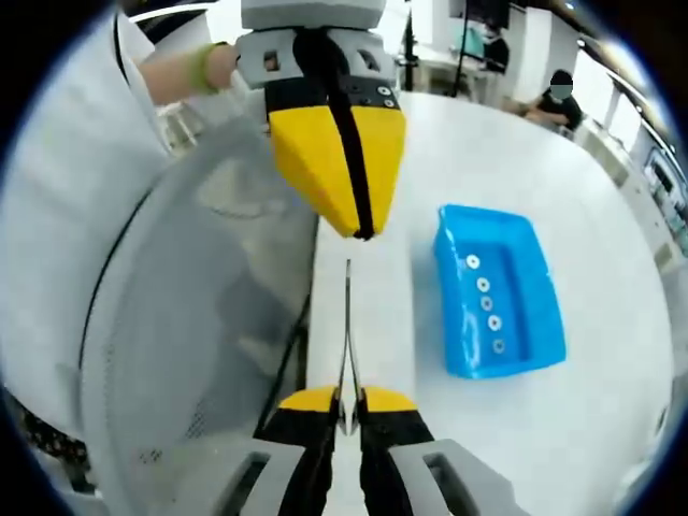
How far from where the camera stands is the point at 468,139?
0.370 meters

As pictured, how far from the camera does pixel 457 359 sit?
16.2 centimetres

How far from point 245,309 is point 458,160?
15.78 inches

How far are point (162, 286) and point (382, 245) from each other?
0.226 meters

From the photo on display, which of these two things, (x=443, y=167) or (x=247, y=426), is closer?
(x=247, y=426)

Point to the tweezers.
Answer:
(346, 334)

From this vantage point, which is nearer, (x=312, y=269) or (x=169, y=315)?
(x=169, y=315)

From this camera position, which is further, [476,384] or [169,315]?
[476,384]

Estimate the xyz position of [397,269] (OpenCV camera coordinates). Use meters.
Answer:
(0.054, -0.007, 0.239)

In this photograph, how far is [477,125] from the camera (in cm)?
41.1

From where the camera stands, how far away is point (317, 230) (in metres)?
0.282

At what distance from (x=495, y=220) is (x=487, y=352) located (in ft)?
0.468

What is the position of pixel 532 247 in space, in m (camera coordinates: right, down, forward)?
(0.207, -0.031, 0.190)

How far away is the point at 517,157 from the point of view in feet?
1.133

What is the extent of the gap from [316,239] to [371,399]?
0.716 feet

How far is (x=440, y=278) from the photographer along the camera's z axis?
0.751 ft

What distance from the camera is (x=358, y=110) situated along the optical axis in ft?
0.208

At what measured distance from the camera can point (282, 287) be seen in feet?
0.826
